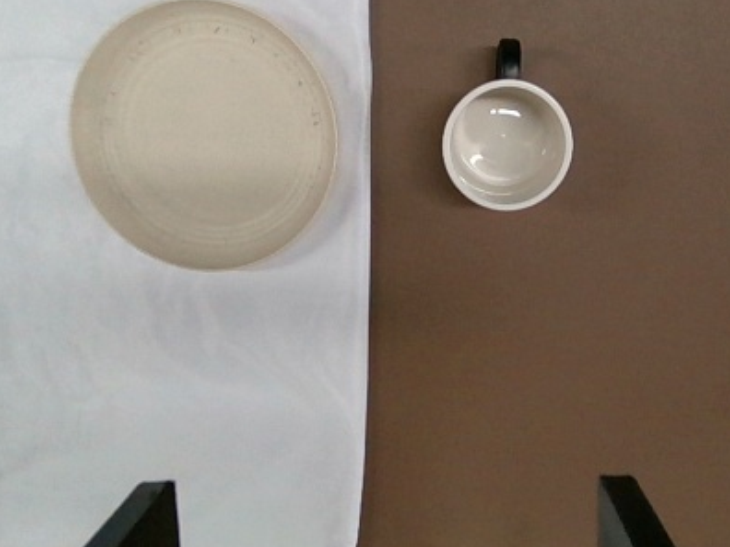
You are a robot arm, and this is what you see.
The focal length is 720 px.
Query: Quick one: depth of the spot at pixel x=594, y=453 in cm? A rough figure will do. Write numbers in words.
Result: Sixty-five centimetres.
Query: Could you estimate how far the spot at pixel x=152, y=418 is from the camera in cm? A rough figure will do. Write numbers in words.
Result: Seventy centimetres.
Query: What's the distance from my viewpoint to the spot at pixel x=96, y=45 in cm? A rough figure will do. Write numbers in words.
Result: Sixty centimetres.
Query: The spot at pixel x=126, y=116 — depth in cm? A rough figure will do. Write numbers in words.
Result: Sixty-three centimetres.
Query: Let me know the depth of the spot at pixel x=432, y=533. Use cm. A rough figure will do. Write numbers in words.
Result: Sixty-nine centimetres.
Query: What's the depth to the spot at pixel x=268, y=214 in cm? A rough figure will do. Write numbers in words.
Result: Sixty-two centimetres.
